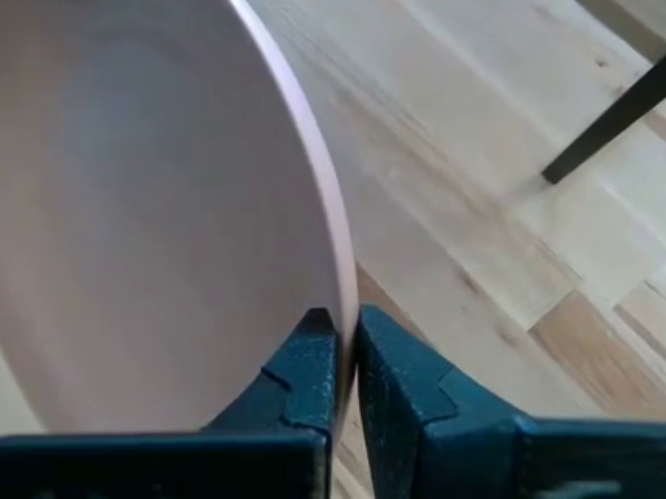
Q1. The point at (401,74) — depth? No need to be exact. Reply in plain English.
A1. 32 centimetres, roughly.

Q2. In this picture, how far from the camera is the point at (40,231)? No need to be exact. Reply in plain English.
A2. 18 centimetres or so.

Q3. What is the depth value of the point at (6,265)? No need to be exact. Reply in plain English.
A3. 18 centimetres, roughly.

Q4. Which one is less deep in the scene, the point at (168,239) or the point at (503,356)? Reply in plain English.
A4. The point at (168,239), it seems.

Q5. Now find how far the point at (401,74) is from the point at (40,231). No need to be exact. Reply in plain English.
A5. Estimated: 23 centimetres.

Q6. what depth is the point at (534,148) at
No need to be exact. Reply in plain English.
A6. Depth: 31 centimetres.

